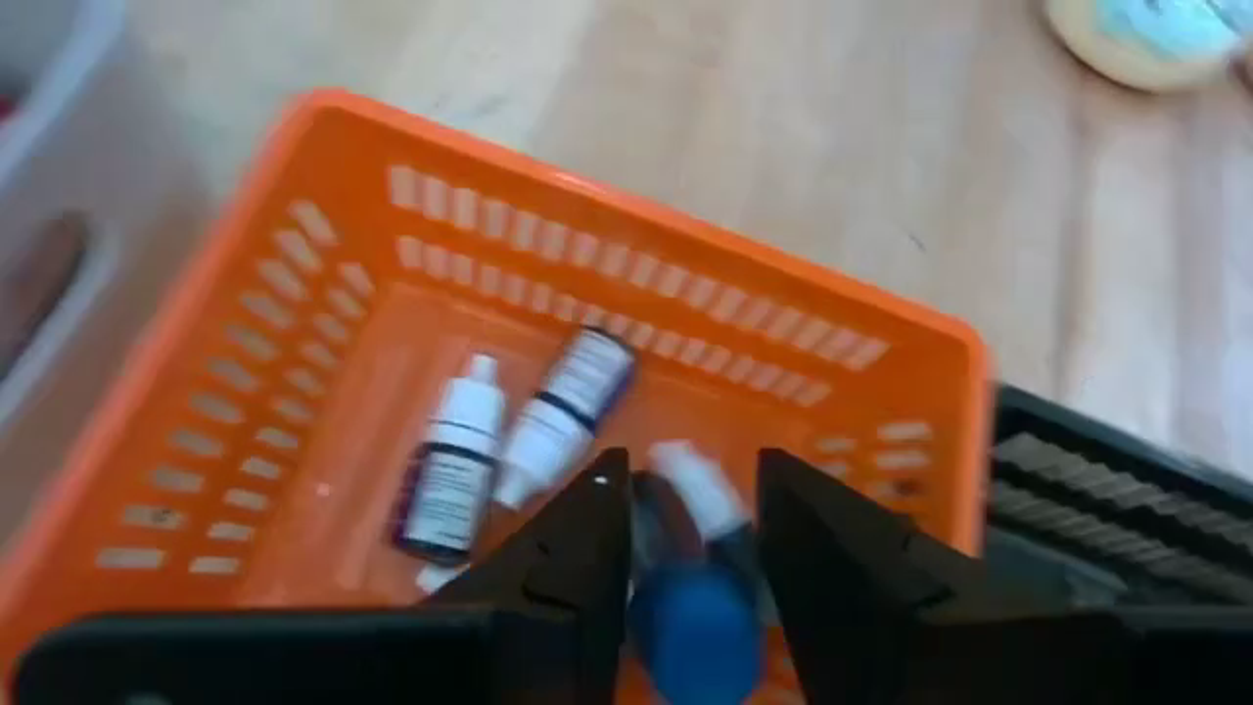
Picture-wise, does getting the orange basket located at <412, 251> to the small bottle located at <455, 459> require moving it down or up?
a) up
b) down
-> b
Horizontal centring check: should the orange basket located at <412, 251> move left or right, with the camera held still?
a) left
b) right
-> b
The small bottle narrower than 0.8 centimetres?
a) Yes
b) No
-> b
